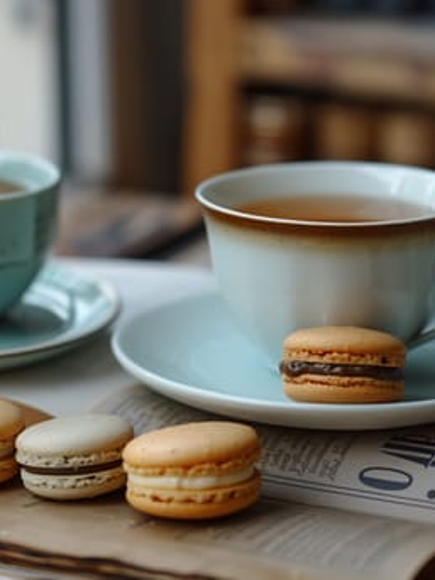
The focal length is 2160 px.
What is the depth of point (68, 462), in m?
0.63
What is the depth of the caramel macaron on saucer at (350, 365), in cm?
65.4
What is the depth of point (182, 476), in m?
0.61
